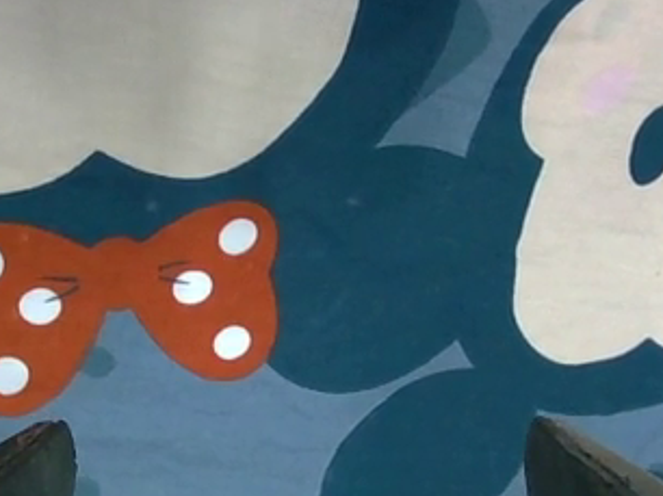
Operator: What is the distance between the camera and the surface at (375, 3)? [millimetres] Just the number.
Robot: 177
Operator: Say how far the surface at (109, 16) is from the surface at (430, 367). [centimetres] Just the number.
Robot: 12.6
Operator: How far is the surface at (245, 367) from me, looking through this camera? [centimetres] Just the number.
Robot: 21.3
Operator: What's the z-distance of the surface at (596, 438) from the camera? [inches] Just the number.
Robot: 10.9
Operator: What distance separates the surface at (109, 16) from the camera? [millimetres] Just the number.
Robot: 161
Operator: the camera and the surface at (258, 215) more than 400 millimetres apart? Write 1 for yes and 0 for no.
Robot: 0
